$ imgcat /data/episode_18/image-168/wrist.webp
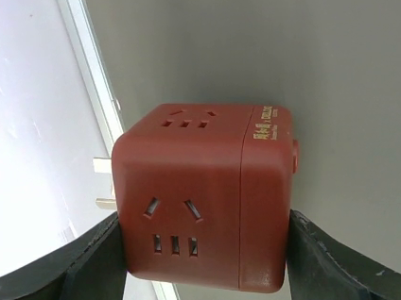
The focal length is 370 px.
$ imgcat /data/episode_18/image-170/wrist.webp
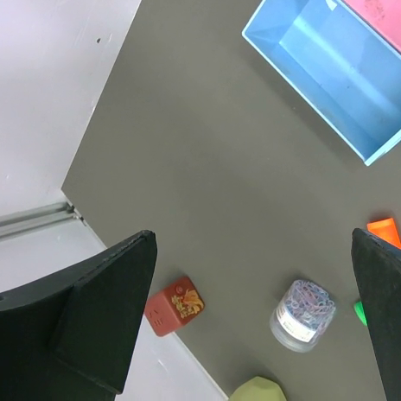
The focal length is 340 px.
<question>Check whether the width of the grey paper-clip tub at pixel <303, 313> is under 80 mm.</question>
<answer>Yes.</answer>
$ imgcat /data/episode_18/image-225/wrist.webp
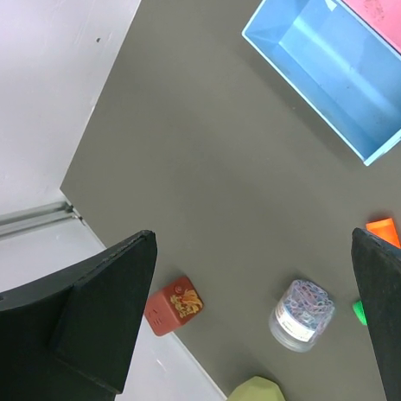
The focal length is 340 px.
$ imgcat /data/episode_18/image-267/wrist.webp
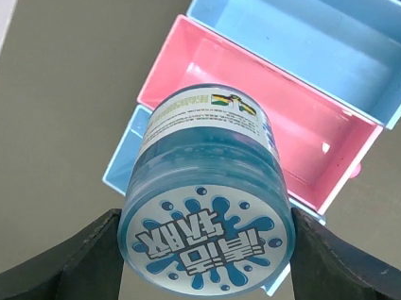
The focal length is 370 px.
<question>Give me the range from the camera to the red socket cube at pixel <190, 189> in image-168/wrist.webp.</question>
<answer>I'd estimate 115 mm.</answer>
